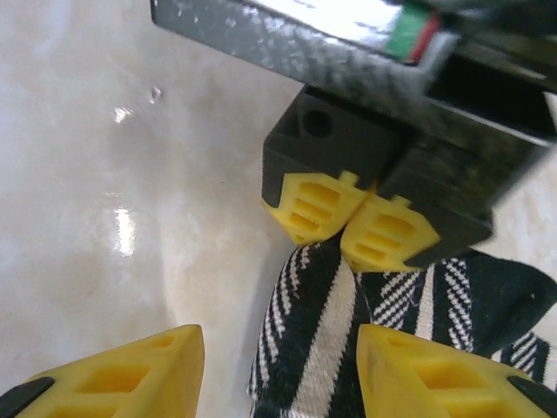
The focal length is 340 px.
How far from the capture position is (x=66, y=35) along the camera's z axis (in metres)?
0.12

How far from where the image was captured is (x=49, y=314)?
0.10m

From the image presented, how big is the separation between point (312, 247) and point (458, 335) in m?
0.09

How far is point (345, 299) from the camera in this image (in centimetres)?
10.6

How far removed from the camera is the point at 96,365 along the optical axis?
0.07 m

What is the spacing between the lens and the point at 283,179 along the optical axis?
8.4 centimetres

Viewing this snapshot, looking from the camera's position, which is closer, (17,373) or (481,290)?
(17,373)

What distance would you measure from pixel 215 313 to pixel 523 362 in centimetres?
17.8

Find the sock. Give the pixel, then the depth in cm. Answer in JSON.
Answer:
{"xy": [322, 349], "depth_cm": 9.7}

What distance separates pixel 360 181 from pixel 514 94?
0.098ft

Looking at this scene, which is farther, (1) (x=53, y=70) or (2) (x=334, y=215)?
(1) (x=53, y=70)

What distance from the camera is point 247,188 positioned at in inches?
5.41

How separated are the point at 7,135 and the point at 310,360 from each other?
4.43 inches

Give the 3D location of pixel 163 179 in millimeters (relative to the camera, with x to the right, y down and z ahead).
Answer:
(-41, -12, 122)

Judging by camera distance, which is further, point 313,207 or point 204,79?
point 204,79

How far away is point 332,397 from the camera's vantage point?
91mm

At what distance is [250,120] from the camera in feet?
0.47

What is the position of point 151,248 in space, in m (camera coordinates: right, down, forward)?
(-0.043, 0.012, 0.116)
